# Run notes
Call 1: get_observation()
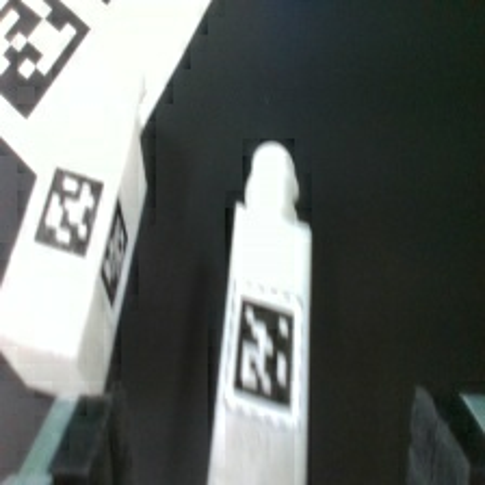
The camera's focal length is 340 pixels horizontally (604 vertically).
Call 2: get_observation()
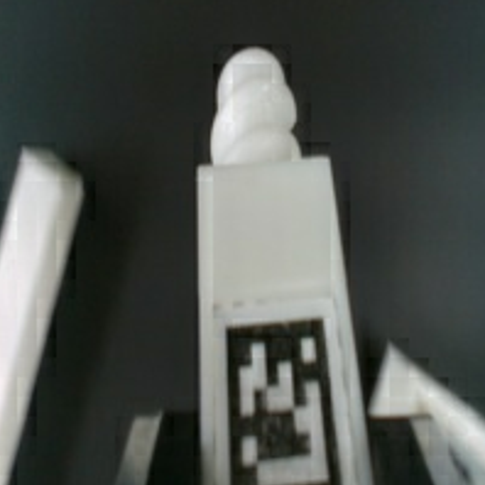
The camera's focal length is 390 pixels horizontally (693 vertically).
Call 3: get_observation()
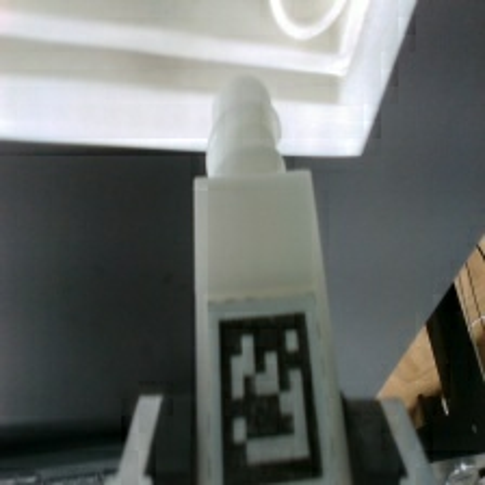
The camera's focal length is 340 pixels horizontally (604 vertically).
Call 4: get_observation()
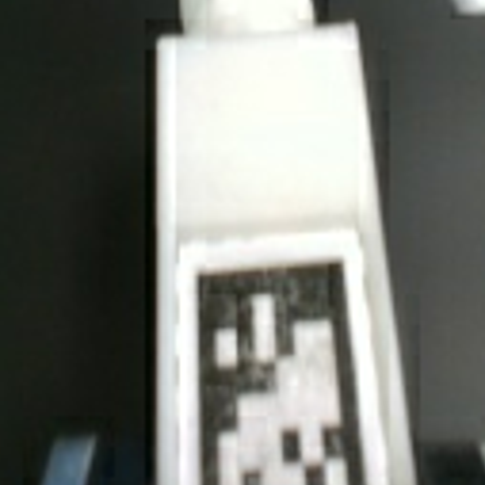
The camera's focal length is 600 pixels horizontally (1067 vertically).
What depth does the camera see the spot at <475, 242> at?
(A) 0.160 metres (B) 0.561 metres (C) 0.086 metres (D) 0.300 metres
A

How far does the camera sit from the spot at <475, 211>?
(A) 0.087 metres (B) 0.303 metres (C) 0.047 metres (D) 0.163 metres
D

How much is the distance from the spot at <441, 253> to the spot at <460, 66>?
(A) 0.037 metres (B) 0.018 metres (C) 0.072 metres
A

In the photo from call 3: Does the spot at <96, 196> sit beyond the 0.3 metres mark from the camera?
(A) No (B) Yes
A

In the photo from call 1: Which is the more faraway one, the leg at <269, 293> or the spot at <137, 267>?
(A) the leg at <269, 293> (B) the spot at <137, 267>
B

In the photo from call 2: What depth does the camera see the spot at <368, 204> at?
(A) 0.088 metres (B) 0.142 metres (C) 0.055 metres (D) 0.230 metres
D

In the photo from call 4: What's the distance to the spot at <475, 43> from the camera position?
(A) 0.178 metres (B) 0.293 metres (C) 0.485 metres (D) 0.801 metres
A

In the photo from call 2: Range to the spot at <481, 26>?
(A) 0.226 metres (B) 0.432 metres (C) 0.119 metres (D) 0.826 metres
A

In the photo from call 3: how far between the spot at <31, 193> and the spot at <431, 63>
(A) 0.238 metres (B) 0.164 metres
A

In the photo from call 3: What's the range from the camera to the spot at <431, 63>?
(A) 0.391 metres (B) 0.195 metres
B

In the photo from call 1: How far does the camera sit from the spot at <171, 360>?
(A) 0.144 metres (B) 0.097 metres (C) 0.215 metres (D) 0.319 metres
A

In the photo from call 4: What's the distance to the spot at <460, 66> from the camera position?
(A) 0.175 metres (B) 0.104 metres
A

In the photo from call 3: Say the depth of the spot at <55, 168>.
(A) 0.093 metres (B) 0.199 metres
B

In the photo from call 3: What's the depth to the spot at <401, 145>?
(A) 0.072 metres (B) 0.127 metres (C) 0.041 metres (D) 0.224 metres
D

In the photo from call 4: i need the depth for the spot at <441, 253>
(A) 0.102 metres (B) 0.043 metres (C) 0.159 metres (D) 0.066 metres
C

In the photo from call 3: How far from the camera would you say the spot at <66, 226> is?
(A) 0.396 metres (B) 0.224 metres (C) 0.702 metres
B

